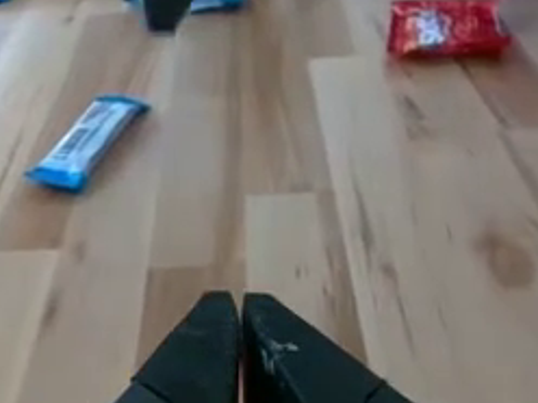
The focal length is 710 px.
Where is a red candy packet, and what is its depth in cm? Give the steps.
Position in the image: (441, 27)
Edge pixels: (391, 28), (502, 28)
Size in pixels = 502 - 391 = 111 px
Physical size ≈ 6.7 cm
Distance from the camera = focal length · physical size / size in pixels = 710 · 6.7 / 111 = 42.9 cm
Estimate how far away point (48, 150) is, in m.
0.410
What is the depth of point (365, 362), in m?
0.260
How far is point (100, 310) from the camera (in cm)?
29.9
